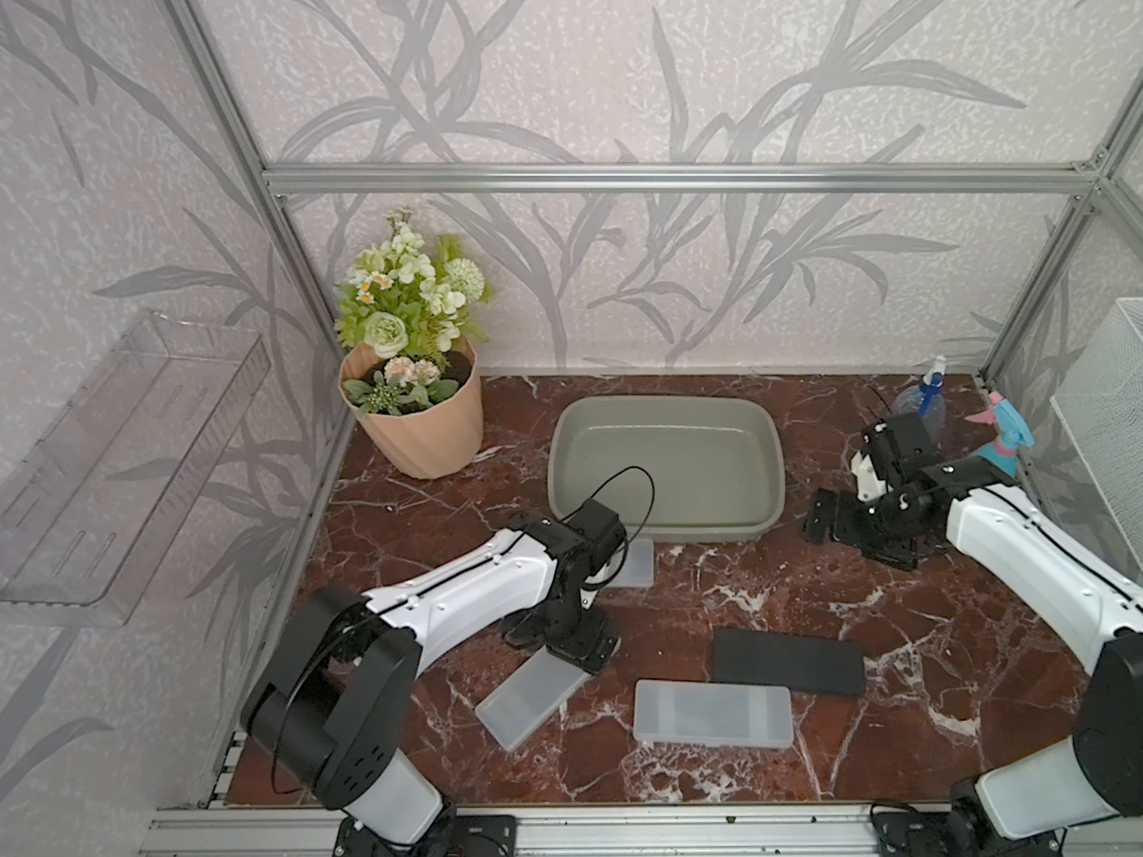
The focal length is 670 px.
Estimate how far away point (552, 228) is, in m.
1.052
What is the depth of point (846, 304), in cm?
117.3
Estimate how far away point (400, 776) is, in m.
0.565
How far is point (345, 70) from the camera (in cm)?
86.7
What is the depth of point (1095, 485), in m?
0.822
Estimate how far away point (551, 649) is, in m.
0.772
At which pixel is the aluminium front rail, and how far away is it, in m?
(283, 856), 0.759 m
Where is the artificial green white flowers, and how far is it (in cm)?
(405, 306), 91.9 cm
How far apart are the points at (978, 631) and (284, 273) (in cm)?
115.6
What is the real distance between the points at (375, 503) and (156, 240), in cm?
45.6
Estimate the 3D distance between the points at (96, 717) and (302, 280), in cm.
65.3
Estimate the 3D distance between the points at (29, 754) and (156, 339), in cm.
44.0
